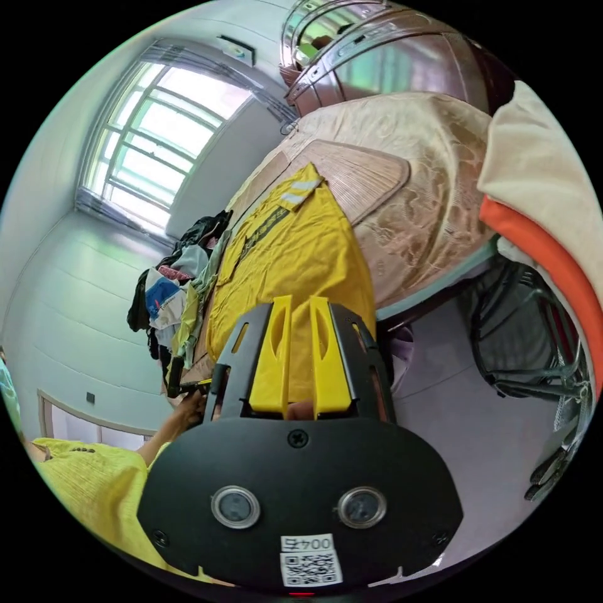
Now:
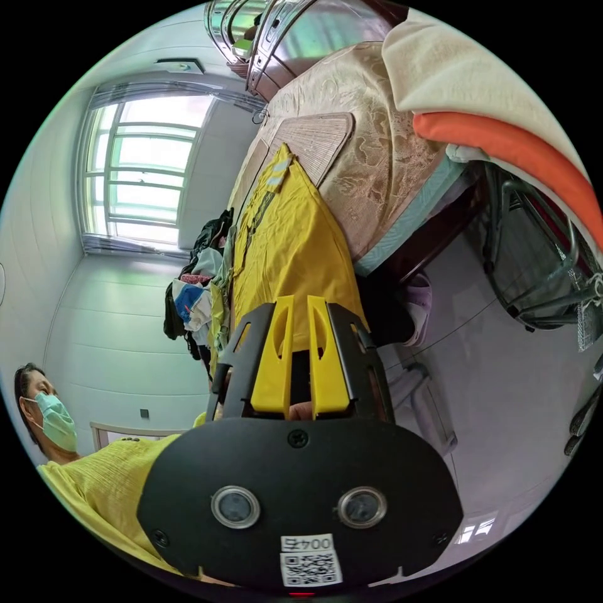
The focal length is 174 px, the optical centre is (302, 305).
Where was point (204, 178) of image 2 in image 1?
[212, 171]
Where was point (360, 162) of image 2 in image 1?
[406, 219]
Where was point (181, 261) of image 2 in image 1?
[163, 248]
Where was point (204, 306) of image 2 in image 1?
[175, 307]
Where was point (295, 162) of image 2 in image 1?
[324, 186]
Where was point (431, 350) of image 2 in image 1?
[404, 401]
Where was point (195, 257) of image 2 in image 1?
[179, 251]
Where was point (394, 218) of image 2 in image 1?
[421, 285]
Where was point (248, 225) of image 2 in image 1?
[247, 235]
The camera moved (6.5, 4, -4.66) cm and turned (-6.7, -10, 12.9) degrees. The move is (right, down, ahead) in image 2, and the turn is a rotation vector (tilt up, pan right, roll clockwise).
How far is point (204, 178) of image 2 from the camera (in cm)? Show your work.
Same point in image 1: (212, 171)
Lens distortion: too large to triangulate
Estimated depth ≈ 184.1 cm
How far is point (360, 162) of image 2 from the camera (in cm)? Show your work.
Same point in image 1: (406, 219)
Lens distortion: too large to triangulate
Estimated depth ≈ 22.4 cm
